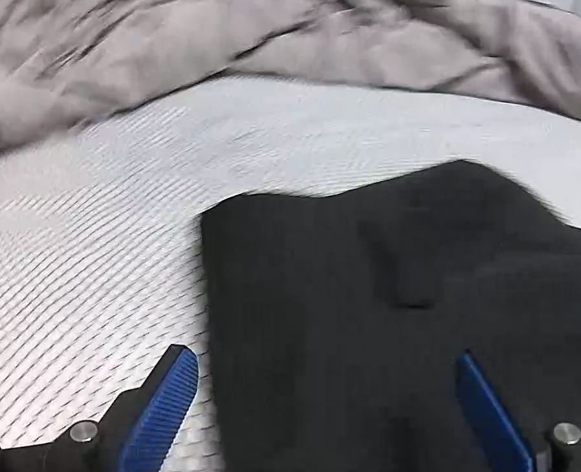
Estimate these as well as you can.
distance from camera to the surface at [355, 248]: 24.9 centimeters
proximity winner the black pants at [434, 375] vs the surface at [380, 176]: the black pants at [434, 375]
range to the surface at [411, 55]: 60.4 centimeters
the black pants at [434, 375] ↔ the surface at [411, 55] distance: 58.1 centimeters
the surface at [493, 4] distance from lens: 59.7 centimeters
